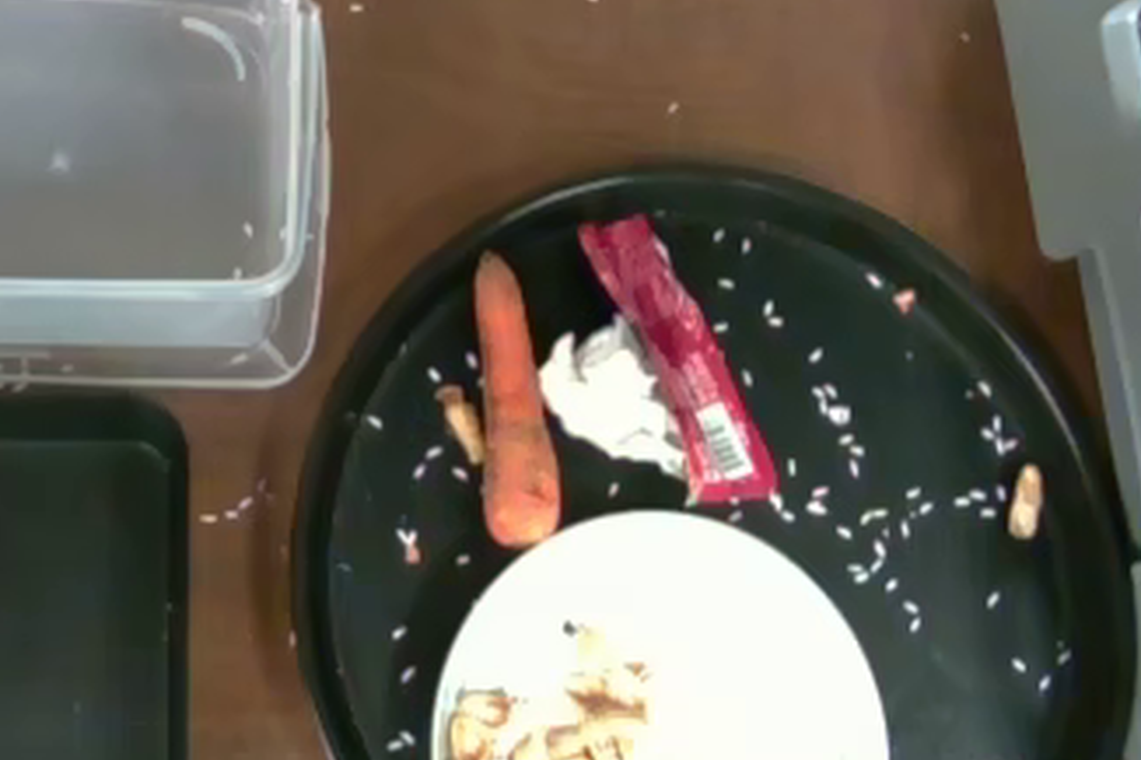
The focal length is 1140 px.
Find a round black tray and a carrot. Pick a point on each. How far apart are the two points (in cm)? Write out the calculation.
Round black tray: at (1006, 677), depth ~ 49.3 cm
Carrot: at (523, 460), depth ~ 45.6 cm
Gap across the image ~ 23.5 cm
Depth gap = 49.3 - 45.6 = 3.7 cm
Distance = sqrt(gap across the image**2 + depth gap**2) = sqrt(23.5**2 + 3.7**2) = 23.8 cm
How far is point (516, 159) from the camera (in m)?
0.522
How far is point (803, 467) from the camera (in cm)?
50.2
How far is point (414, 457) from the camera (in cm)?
47.6
